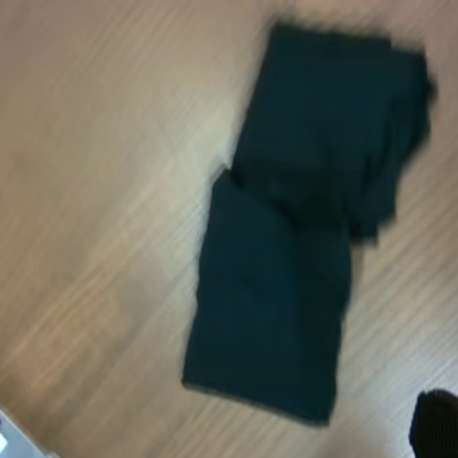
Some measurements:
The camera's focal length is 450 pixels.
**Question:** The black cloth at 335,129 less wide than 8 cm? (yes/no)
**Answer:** no

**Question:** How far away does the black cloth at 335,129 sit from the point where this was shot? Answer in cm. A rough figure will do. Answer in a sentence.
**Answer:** The distance from the camera to the black cloth at 335,129 is 32 cm.

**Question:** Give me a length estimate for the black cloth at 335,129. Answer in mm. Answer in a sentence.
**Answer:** The overall length of the black cloth at 335,129 works out to 301 mm.

